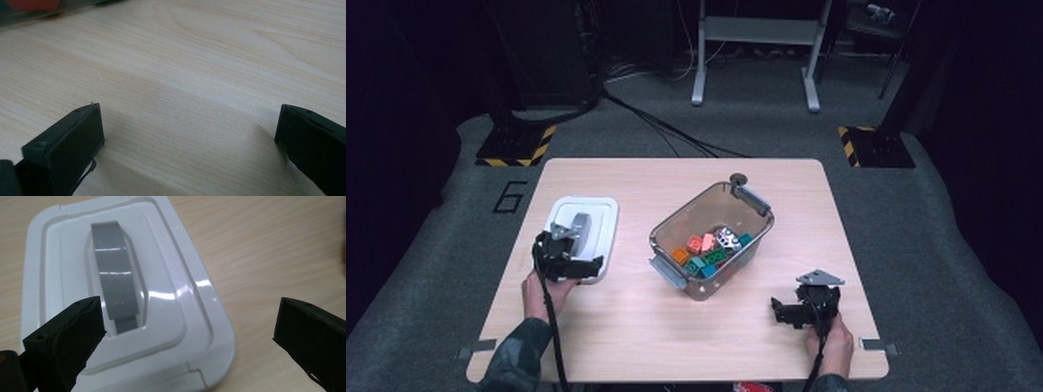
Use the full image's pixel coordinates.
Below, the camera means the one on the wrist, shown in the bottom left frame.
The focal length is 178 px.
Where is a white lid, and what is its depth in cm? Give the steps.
Pixel: (204, 319)
Endpoints: (22, 294), (216, 294)
Size in the image = 216 - 22 = 194 px
Real size: about 18.3 cm
Depth = focal length * real size / size in the image = 178 * 18.3 / 194 = 16.8 cm
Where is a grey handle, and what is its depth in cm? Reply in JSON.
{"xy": [116, 278], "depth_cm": 13.4}
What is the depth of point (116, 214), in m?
0.211
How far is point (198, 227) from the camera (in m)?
0.211
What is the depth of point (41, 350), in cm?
5.4
